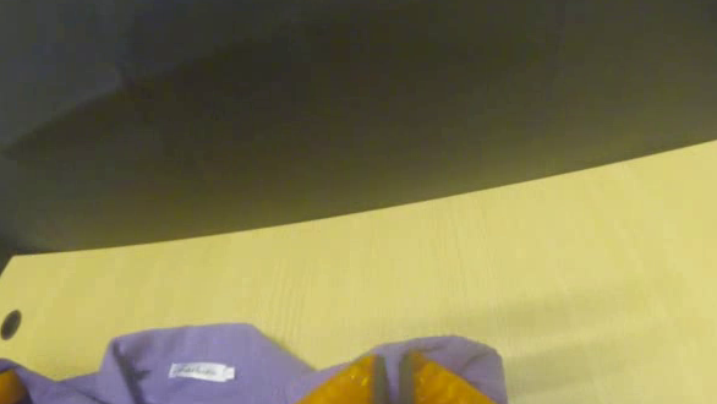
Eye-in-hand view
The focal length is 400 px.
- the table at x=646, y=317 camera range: 18.8 centimetres
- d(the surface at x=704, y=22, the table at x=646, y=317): 26.4 centimetres
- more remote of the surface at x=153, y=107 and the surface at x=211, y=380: The surface at x=153, y=107
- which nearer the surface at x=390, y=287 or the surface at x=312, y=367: The surface at x=312, y=367
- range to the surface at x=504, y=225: 28.7 centimetres
